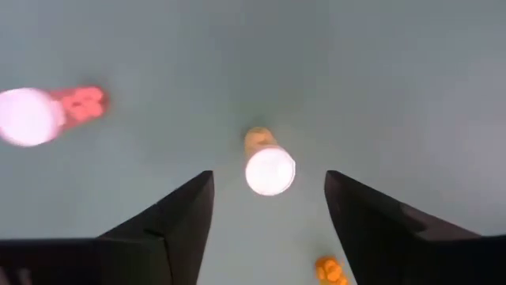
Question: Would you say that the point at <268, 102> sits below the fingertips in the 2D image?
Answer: No.

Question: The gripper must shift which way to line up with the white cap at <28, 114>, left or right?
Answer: Left.

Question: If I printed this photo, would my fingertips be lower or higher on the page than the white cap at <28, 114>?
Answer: Lower.

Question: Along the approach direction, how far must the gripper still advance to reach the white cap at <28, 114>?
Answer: 20 millimetres.

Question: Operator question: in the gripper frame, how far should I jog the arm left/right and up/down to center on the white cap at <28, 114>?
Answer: Left: 114 millimetres, up: 26 millimetres.

